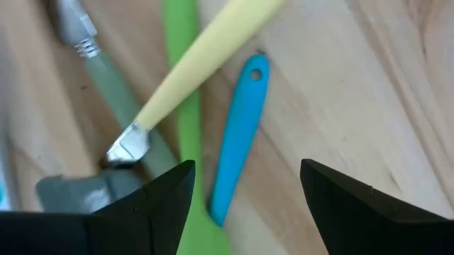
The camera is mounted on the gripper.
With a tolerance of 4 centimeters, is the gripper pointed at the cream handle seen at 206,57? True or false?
false

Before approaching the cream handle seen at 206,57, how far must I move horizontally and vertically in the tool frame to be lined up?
2.0 centimeters to the left, 4.9 centimeters up

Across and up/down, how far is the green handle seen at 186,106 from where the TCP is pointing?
3.3 centimeters to the left, 2.3 centimeters up

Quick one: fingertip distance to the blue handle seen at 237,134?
approximately 2.8 centimeters

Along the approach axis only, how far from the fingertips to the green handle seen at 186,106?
approximately 2.5 centimeters

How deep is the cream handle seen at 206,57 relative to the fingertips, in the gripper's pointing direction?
approximately 0.9 centimeters

